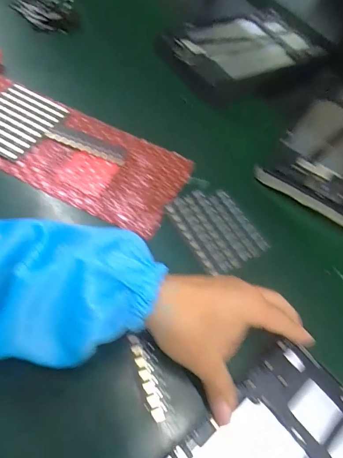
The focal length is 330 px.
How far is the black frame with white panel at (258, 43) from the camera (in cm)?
53.1
